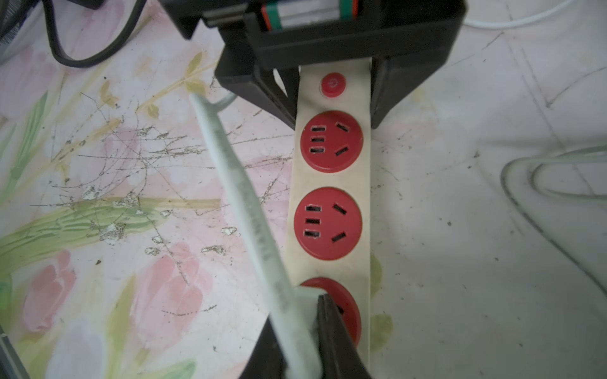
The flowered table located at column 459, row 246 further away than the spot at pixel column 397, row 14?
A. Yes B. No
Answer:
A. Yes
